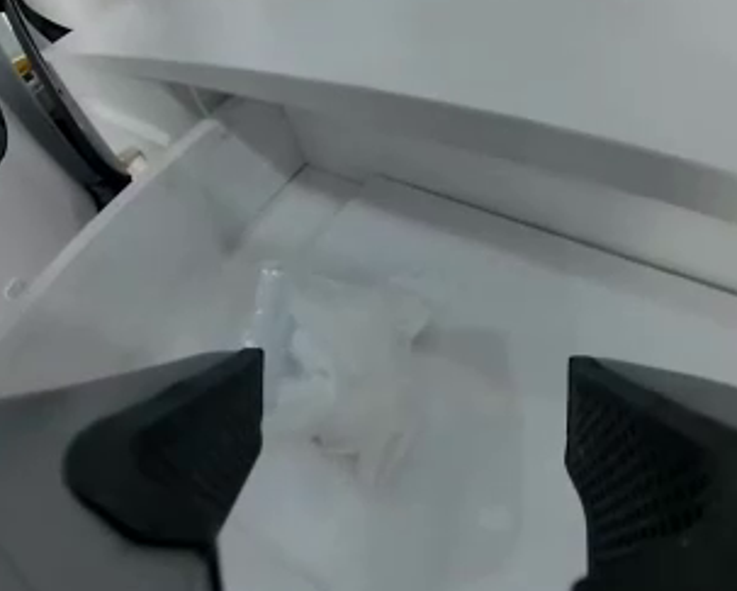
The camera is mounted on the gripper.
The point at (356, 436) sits 0.166m from the camera.
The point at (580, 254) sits 0.180m from the camera.
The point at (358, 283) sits 0.205m from the camera.
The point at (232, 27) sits 0.163m from the camera.
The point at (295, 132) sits 0.257m from the camera.
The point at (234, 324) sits 0.229m from the camera.
